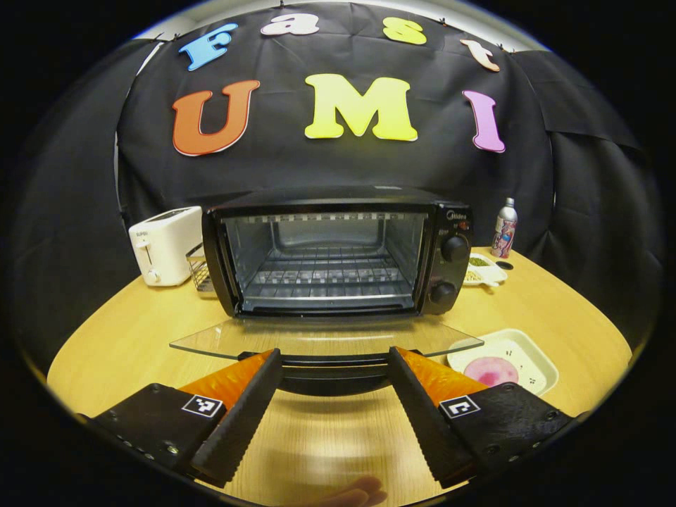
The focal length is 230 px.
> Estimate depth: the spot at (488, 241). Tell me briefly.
About 66.6 cm.
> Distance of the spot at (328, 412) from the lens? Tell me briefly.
Approximately 16.9 cm.
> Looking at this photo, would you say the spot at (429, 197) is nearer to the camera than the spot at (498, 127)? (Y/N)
Y
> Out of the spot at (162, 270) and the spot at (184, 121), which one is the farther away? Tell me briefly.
The more distant is the spot at (184, 121).
